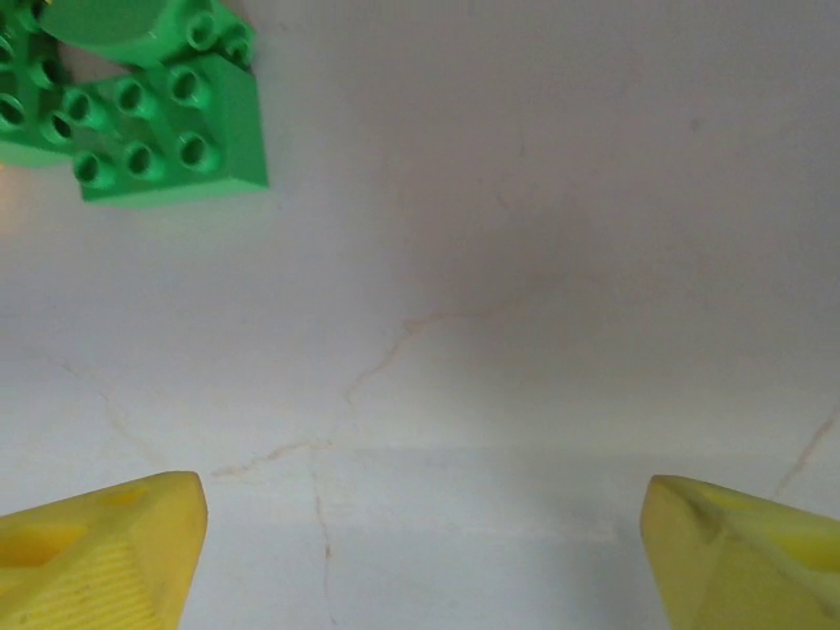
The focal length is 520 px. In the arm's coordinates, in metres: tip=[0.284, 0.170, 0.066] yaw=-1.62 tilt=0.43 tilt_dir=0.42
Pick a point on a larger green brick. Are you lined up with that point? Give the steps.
Larger green brick: at (171, 134)
Where the gripper would land: (462, 418)
Offset right in the image ≈ -0.073 m
Offset up in the image ≈ 0.077 m
Image right, in the arm's axes = (cos(yaw), sin(yaw)) = (cos(-1.62), sin(-1.62)) = (-0.049, -0.999)
Image up, in the arm's axes = (-sin(yaw), cos(yaw)) = (0.999, -0.049)
Move = offset right * image right + offset up * image up = -0.073 * (-0.049, -0.999) + 0.077 * (0.999, -0.049) = (0.081, 0.069) m
Target = tip + move = (0.284, 0.170) + (0.081, 0.069) = (0.365, 0.239) m
Length of the move = sqrt(0.081^2 + 0.069^2) = 0.106 m
Lined up (within 0.02 m)? 0.106 >= 0.02, so no
